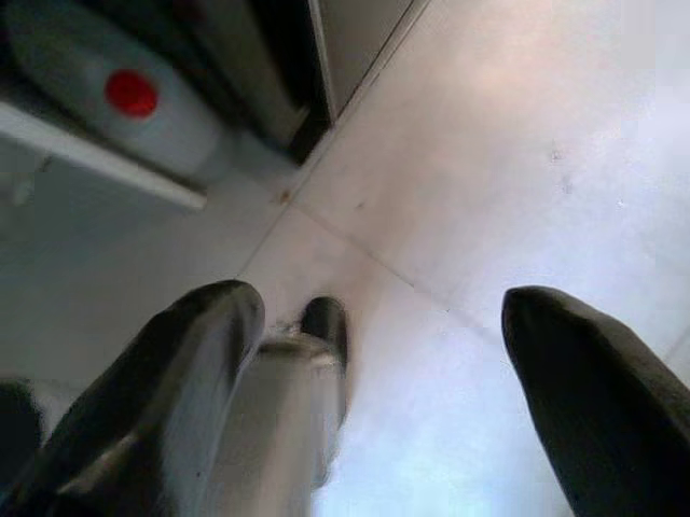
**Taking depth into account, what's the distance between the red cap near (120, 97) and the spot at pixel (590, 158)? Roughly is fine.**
Roughly 59 centimeters in a straight line.

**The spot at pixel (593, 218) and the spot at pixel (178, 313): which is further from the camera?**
I'd go with the spot at pixel (593, 218).

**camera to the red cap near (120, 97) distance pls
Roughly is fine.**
42 centimeters.

